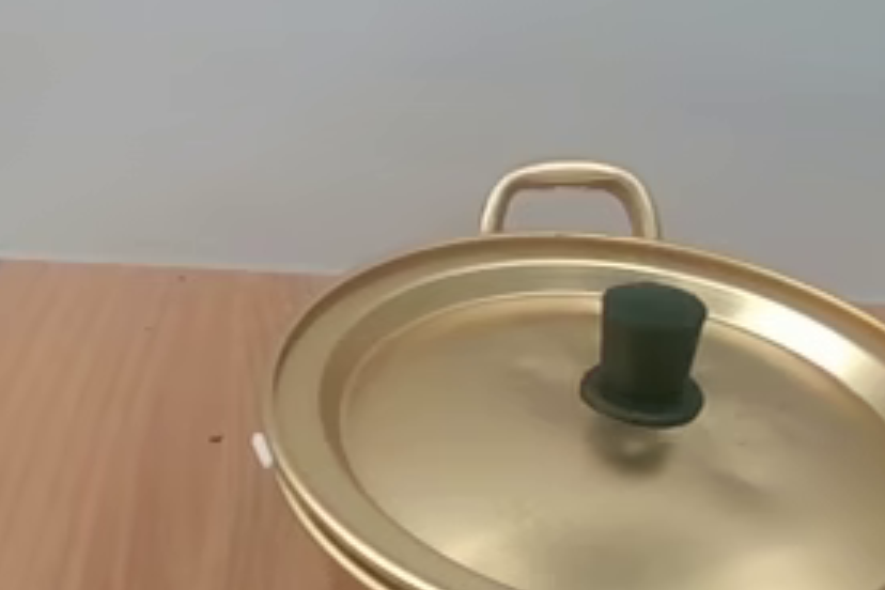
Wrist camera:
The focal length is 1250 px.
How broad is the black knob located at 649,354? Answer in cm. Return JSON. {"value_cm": 2}
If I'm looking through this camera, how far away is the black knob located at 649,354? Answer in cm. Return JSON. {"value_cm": 27}
